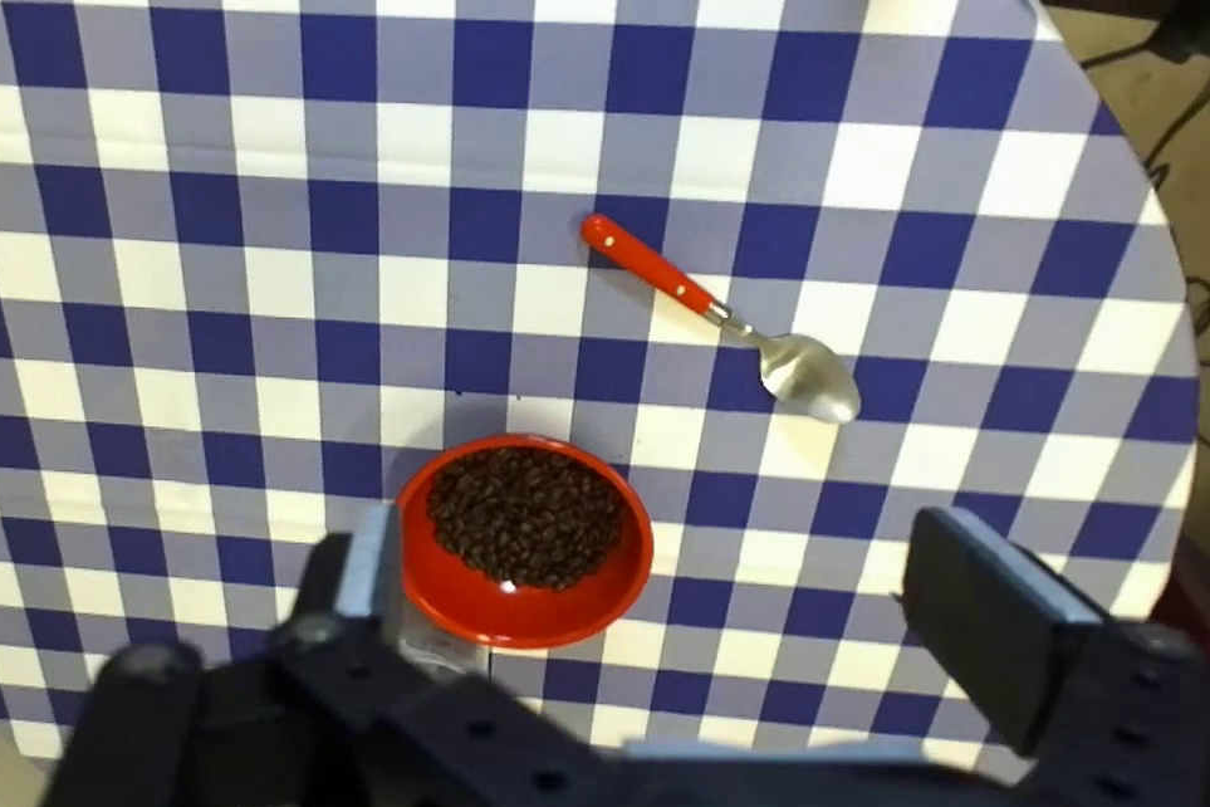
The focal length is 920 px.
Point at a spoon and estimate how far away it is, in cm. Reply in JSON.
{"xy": [808, 380], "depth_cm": 54.6}
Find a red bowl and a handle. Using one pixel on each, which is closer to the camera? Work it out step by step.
Red bowl: pixel (529, 619), depth ≈ 62.0 cm
Handle: pixel (607, 235), depth ≈ 51.4 cm
Compare the depths: 51.4 < 62.0
Closer to the camera: handle
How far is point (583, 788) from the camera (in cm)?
8.3
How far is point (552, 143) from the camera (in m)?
0.504
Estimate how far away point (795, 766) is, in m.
0.096
